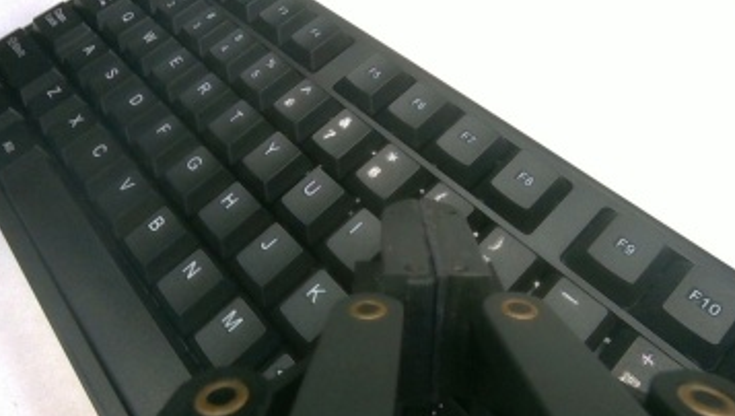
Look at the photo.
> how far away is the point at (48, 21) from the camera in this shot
17.8 centimetres
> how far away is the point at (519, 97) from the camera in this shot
15.7 centimetres
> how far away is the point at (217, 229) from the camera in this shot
12.0 centimetres
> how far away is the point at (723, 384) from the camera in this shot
5.5 centimetres
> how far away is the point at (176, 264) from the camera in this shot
11.9 centimetres
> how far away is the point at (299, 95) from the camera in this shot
13.8 centimetres
